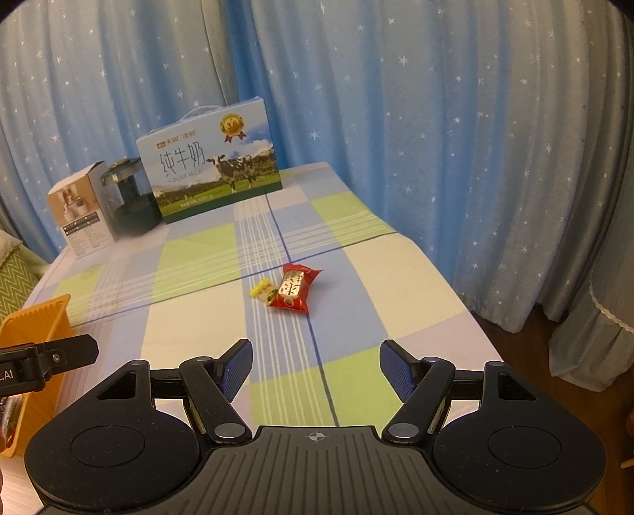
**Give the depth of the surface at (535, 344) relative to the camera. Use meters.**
1.015 m

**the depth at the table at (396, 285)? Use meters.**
0.351 m

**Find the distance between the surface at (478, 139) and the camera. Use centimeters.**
73.2 cm

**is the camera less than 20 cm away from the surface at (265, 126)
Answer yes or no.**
no

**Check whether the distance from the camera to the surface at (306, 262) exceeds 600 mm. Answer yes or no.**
no

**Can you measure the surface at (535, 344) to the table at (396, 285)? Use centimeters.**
112.7 cm

